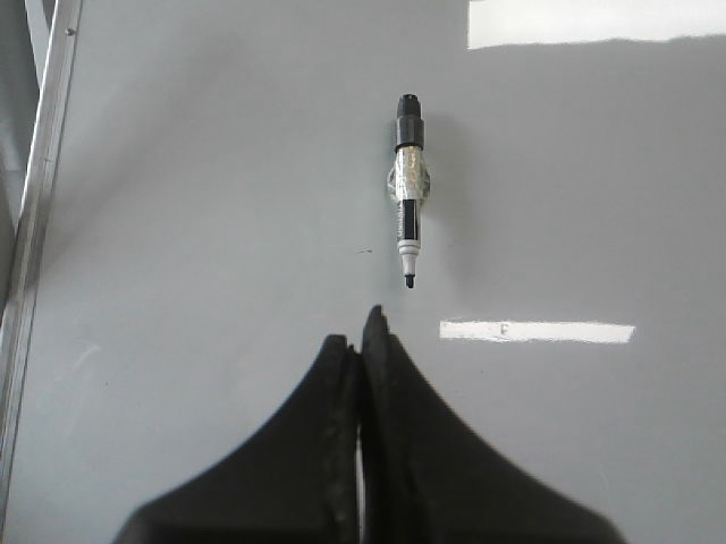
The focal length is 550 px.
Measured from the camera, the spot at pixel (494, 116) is 40.4cm away.
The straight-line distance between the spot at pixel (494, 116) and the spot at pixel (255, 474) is 37.4cm.
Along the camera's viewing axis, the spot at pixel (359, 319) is 37.6cm out.
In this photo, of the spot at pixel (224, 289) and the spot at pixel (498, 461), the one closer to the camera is the spot at pixel (498, 461).
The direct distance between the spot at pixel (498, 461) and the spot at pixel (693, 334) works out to 34.8cm.
